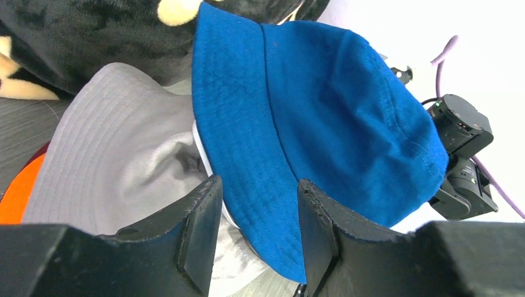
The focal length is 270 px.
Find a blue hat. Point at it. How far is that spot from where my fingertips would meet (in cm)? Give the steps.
Where the fingertips would meet: pixel (258, 182), depth ≈ 14.9 cm
Blue hat: pixel (309, 114), depth ≈ 19.4 cm
Forward = object depth − fingertip depth = 19.4 − 14.9 = 4.5 cm
Right of the fingertips ≈ 3.6 cm
Down from the fingertips ≈ -4.4 cm
Distance = √(forward² + right² + down²) = √(4.5² + 3.6² + (-4.4)²) = 7.3 cm
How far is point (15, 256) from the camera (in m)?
0.032
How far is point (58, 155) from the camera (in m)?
0.193
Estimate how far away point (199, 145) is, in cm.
16.4
